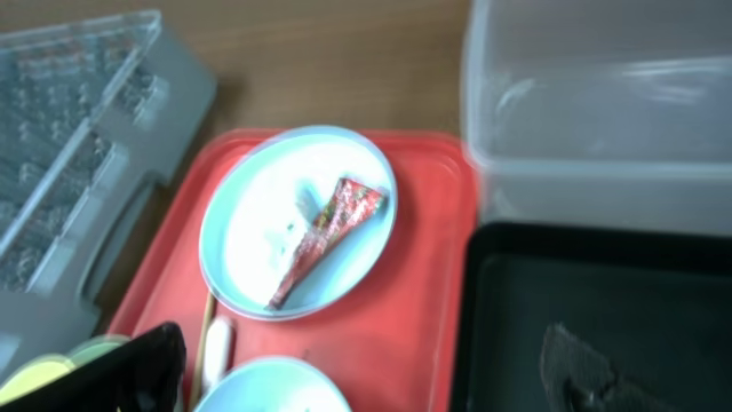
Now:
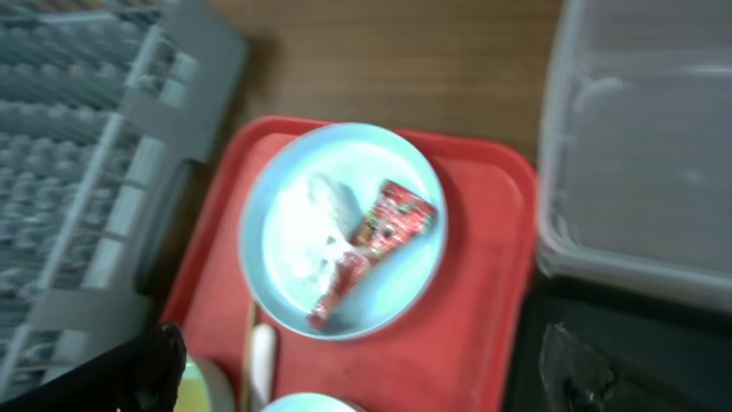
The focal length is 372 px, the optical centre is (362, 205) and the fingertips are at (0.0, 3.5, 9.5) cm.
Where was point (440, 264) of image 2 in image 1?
[392, 240]
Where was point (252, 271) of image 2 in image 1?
[211, 267]
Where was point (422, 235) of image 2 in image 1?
[376, 216]
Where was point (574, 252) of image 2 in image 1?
[502, 162]
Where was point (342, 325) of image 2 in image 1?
[299, 306]
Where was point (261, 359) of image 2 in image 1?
[216, 353]
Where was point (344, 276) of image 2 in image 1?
[303, 257]
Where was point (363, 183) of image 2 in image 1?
[323, 180]
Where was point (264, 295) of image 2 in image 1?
[222, 286]
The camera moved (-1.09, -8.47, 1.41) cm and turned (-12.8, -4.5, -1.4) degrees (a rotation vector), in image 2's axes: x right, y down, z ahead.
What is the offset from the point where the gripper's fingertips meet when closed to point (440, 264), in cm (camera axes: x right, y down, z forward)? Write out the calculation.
Match in image 1: (392, 240)
Lens distortion: small
With the camera's turn undone = (392, 240) rotated by (12.8, 4.5, 1.4) degrees = (422, 158)
Disparity in y = 158 − 264 = -106 px
Pixels from centre = 158 − 205 = -47 px
Depth = (focal length × move down − pixels from centre × move ahead) / disparity = (372 × (-8.47) − (-47) × 1.41) / (-106) = (-3150.84 − (-66.27)) / (-106) = -3084.57 / (-106) = 29.1 cm
Right of the camera = (x − centre x) × depth / focal length = (440 − 362) × 29.1 / 372 = 6.1 cm
Down from the camera = (y − centre y) × depth / focal length = (264 − 205) × 29.1 / 372 = 4.6 cm
Offset = (right, down, depth) − fingertips = (6.1, 4.6, 29.1) − (0.0, 3.5, 9.5) = (6.1, 1.1, 19.6) cm
If I closed now, would that point be between the fingertips? no
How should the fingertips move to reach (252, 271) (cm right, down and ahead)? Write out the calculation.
Match in image 1: (211, 267)
Lens distortion: small
With the camera's turn undone = (211, 267) rotated by (12.8, 4.5, 1.4) degrees = (245, 180)
Disparity in y = 180 − 271 = -91 px
Pixels from centre = 180 − 205 = -25 px
Depth = (focal length × move down − pixels from centre × move ahead) / disparity = (372 × (-8.47) − (-25) × 1.41) / (-91) = (-3150.84 − (-35.25)) / (-91) = -3115.59 / (-91) = 34.2 cm
Right of the camera = (x − centre x) × depth / focal length = (252 − 362) × 34.2 / 372 = -10.1 cm
Down from the camera = (y − centre y) × depth / focal length = (271 − 205) × 34.2 / 372 = 6.1 cm
Offset = (right, down, depth) − fingertips = (-10.1, 6.1, 34.2) − (0.0, 3.5, 9.5) = (-10.1, 2.6, 24.7) cm
If I closed now, would that point be between the fingertips? no
